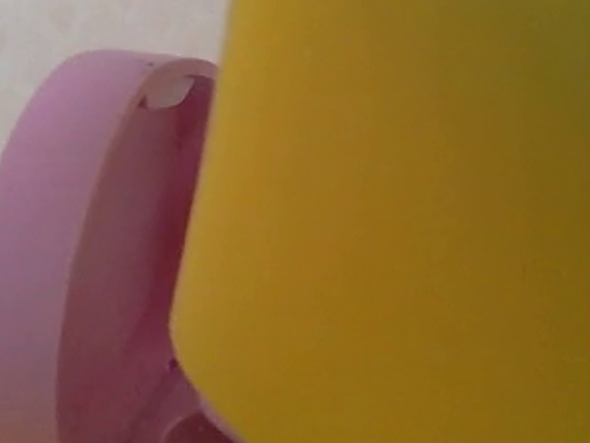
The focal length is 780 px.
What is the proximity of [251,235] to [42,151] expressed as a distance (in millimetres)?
24

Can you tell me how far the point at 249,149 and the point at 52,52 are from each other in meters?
0.61

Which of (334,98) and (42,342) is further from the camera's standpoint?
(42,342)

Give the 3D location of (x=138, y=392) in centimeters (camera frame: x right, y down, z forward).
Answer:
(-1.5, 1.6, 7.4)

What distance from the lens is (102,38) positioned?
64.5 cm

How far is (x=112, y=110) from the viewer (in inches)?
2.46

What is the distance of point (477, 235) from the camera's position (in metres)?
0.04

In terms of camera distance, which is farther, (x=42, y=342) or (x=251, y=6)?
(x=42, y=342)

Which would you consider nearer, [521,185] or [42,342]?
[521,185]

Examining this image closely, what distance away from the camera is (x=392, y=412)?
42mm

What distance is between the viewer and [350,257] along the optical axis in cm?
3.9

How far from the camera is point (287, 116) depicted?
3.8 cm

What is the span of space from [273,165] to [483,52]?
0.01 metres

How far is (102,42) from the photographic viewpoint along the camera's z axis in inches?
25.44

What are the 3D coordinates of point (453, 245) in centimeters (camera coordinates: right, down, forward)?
(0.7, 0.1, 3.6)

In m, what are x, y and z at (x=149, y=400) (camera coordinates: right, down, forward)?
(-0.014, 0.017, 0.076)

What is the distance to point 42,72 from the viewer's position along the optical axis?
608 mm

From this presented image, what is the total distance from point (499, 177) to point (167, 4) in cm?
69.6

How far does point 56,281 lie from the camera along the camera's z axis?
57mm
